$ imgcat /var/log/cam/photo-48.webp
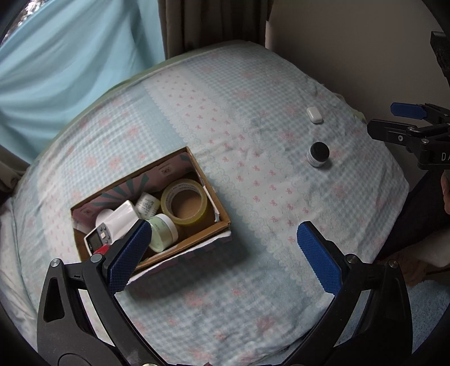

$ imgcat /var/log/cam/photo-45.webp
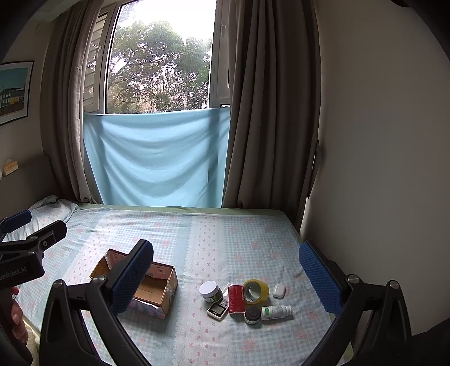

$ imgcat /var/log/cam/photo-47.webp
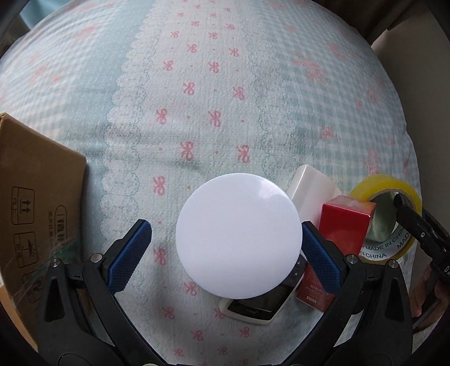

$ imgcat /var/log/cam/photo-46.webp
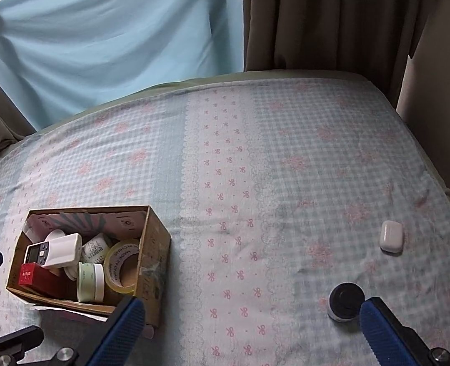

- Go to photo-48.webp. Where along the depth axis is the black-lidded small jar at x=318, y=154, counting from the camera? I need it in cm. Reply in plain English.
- The black-lidded small jar at x=318, y=154 sits about 38.5 cm away.
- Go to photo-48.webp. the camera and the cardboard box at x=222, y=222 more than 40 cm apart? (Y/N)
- N
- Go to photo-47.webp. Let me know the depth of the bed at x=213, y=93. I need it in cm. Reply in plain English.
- About 15.2 cm from the camera.
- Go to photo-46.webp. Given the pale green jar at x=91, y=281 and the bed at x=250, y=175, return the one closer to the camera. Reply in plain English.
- The closer one is the pale green jar.
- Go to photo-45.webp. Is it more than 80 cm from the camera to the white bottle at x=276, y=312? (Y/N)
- N
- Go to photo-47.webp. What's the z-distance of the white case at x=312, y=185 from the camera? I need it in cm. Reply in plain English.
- 14.0 cm from the camera.
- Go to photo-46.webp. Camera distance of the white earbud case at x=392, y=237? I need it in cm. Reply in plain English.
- Approximately 36.5 cm.
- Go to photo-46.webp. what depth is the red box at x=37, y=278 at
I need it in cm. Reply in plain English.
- It's about 33.6 cm away.
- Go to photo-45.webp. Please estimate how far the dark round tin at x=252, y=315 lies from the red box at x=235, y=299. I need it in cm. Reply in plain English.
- Just about 8.2 cm.
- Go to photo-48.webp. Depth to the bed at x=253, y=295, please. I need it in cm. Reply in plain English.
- Close to 28.5 cm.
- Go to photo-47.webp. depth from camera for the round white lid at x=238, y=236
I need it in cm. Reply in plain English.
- It's roughly 8.2 cm from the lens.
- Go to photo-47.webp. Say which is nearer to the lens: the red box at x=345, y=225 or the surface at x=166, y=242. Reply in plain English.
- The nearer one is the red box at x=345, y=225.
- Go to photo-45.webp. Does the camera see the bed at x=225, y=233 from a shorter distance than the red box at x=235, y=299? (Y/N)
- N
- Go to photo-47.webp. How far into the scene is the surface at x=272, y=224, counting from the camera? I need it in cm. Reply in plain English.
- Estimated at 8.2 cm.
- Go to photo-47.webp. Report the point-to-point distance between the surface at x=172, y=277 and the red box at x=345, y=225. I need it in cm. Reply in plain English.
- Straight line: 14.5 cm.
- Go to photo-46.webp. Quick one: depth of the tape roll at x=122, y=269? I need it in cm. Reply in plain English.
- 42.1 cm from the camera.
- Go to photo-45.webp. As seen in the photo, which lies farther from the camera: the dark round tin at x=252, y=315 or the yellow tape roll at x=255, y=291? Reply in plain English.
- The yellow tape roll is more distant.
